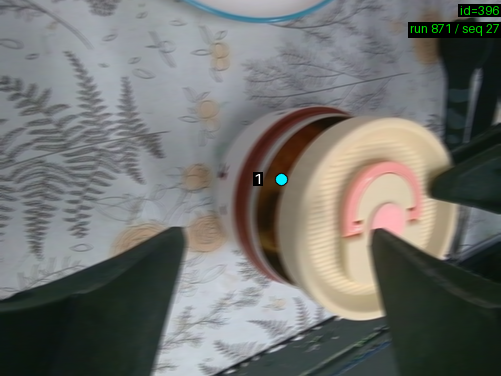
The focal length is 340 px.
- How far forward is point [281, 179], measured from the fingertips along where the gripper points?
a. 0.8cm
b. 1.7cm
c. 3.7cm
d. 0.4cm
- c.
